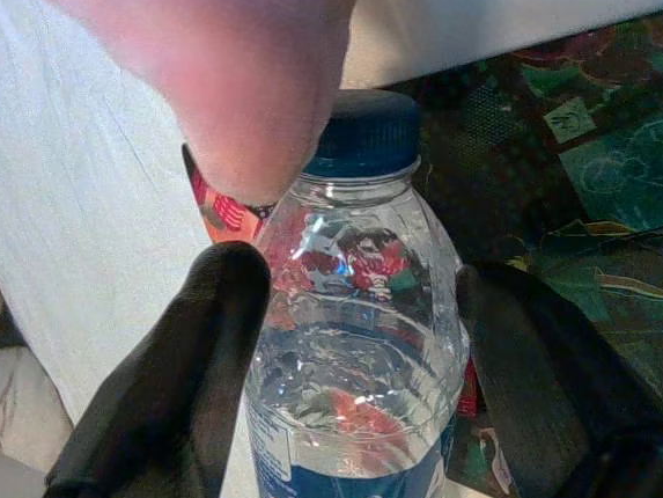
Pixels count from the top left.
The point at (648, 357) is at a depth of 0.10 m.
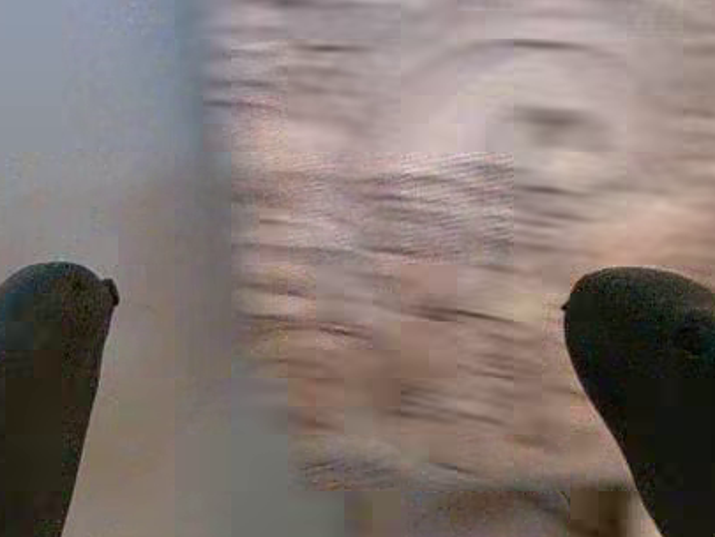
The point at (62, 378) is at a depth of 0.08 m.
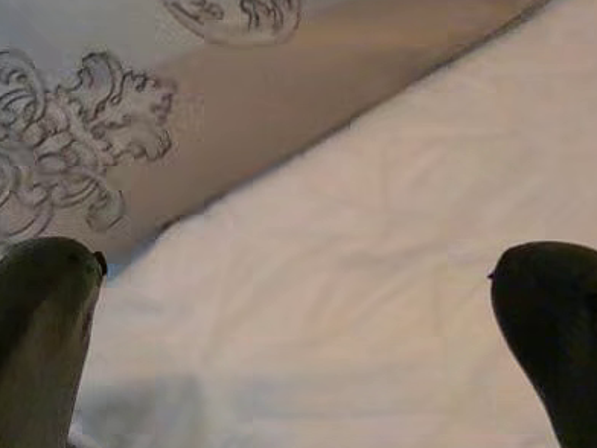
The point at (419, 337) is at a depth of 0.28 m.
